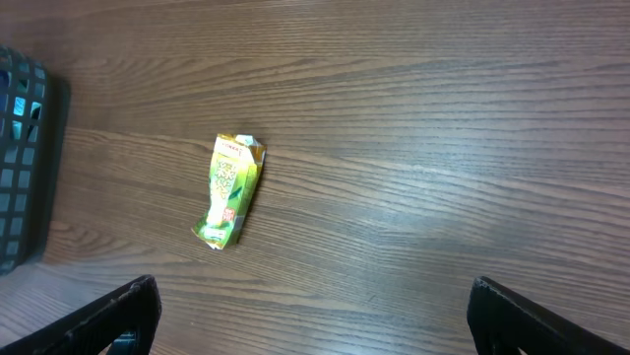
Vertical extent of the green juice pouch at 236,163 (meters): 0.05
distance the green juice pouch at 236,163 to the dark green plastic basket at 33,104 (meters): 0.38
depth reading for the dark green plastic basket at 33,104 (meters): 0.50
